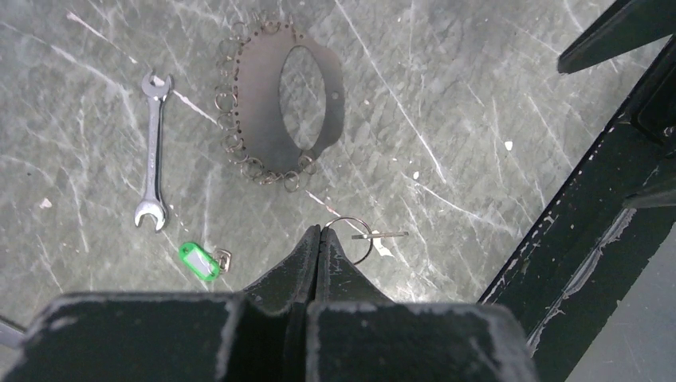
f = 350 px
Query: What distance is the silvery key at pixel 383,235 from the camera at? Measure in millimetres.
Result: Its depth is about 367 mm.
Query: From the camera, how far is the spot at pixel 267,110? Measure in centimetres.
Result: It's roughly 36.8 cm from the lens.
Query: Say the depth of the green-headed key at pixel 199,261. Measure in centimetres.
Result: The camera is 35.9 cm from the green-headed key at pixel 199,261.
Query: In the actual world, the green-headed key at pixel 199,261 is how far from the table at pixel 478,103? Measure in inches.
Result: I get 13.5 in.
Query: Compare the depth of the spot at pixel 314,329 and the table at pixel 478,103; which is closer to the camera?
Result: The spot at pixel 314,329 is nearer.
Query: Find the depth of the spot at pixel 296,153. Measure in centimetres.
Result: Maybe 36.8 cm.
